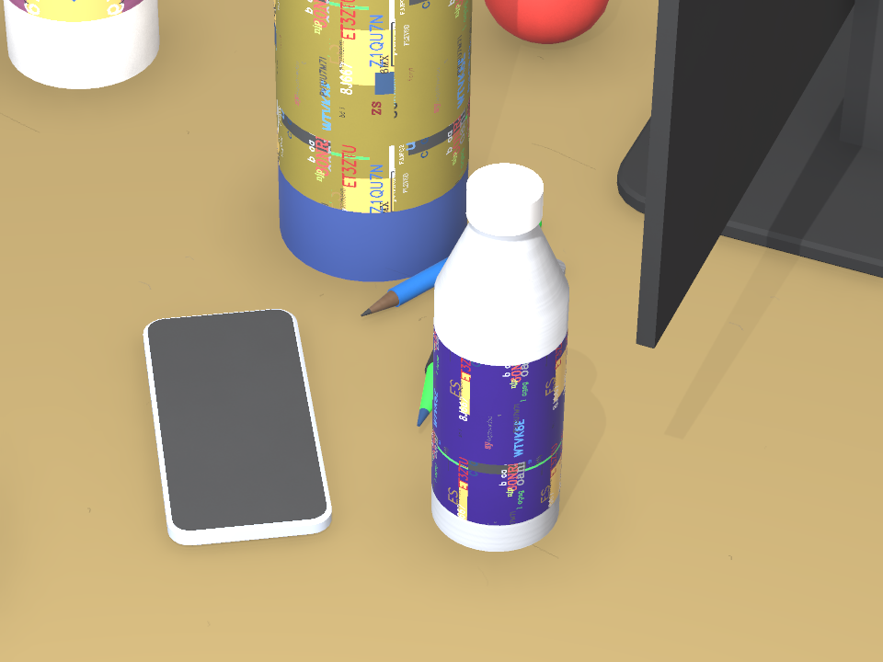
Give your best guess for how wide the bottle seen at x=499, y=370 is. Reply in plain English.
Somewhere near 0.05 m.
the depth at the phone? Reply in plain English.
The phone sits about 1.39 m away.
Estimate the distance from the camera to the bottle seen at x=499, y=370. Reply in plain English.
Its depth is about 1.28 m.
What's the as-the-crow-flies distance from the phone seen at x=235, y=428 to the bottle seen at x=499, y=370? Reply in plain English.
I get 0.16 m.
